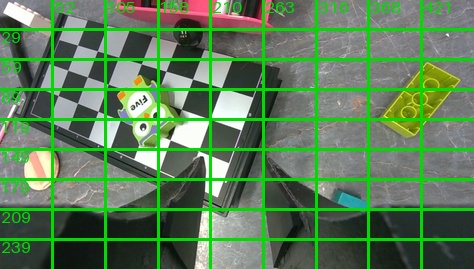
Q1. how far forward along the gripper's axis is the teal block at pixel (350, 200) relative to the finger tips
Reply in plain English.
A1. Projected onto the approach axis, the distance from the fingertips to the teal block at pixel (350, 200) comes to 0.013 m.

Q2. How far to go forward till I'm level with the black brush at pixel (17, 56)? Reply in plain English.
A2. Counting only the direction the gripper points, the black brush at pixel (17, 56) is ahead of the jaw tips by 0.255 m.

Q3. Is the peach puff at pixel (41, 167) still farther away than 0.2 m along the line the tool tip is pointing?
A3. no

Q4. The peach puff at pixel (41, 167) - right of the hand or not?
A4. no

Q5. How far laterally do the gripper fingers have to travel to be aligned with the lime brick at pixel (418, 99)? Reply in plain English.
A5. Taken left-right from the claw, the lime brick at pixel (418, 99) is located 0.176 m to the right.

